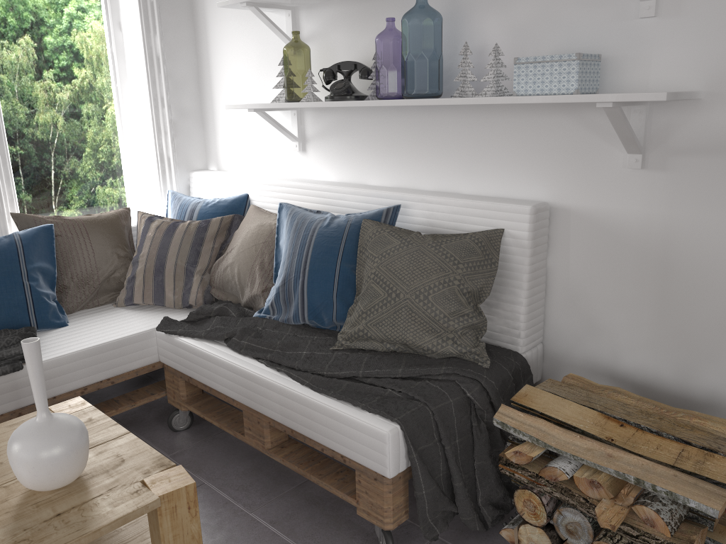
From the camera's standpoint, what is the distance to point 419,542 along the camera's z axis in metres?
1.84

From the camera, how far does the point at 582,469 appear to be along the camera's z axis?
151cm

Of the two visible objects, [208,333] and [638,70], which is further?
[208,333]

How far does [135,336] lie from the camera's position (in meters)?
2.36

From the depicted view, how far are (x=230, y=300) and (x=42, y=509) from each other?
4.47 ft

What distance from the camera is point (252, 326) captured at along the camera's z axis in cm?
229

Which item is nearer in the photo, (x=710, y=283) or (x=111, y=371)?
(x=710, y=283)

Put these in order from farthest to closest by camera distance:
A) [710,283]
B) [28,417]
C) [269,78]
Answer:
1. [269,78]
2. [710,283]
3. [28,417]

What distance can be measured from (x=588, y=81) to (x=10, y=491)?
174cm

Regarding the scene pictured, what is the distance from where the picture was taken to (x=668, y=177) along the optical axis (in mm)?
1778

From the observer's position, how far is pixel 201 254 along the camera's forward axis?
8.71 feet

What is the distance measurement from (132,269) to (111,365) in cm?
52

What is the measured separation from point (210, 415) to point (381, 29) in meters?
1.58

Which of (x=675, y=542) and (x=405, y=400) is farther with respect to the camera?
(x=405, y=400)

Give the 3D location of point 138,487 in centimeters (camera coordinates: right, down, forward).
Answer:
(-47, 45, 132)

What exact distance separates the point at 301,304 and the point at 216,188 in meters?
1.19

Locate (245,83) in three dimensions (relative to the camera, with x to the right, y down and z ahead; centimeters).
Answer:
(-56, -90, 301)

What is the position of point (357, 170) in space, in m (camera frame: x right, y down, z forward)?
(-0.02, -0.42, 2.62)

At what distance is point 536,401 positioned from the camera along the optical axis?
5.72 ft

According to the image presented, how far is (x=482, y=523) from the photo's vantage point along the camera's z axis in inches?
71.6

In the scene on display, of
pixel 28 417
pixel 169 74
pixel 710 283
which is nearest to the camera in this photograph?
pixel 28 417

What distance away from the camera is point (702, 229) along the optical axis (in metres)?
1.75

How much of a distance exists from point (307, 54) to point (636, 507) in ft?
29.9
